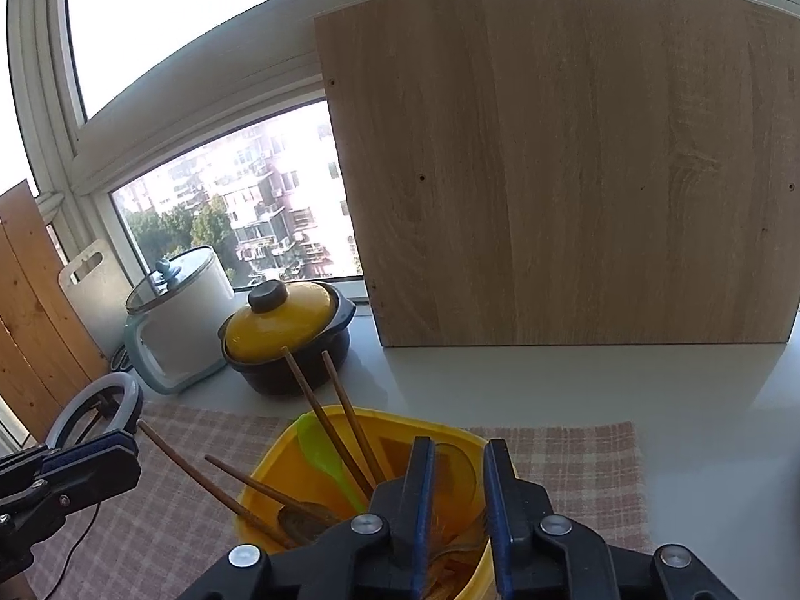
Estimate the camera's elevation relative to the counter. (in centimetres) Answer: Approximately 31.2 cm
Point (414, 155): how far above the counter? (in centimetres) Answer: Approximately 23.1 cm
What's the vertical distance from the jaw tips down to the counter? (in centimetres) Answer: Approximately 20.2 cm
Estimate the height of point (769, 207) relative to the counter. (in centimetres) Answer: Approximately 17.8 cm
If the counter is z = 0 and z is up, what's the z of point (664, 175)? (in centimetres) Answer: Approximately 20.1 cm
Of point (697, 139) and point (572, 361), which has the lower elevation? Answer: Point (572, 361)
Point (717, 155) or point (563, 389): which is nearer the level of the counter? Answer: Point (563, 389)
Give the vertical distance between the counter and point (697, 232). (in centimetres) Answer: Approximately 14.3 cm
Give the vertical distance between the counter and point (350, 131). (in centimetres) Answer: Approximately 26.9 cm
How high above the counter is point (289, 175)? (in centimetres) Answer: Approximately 21.1 cm
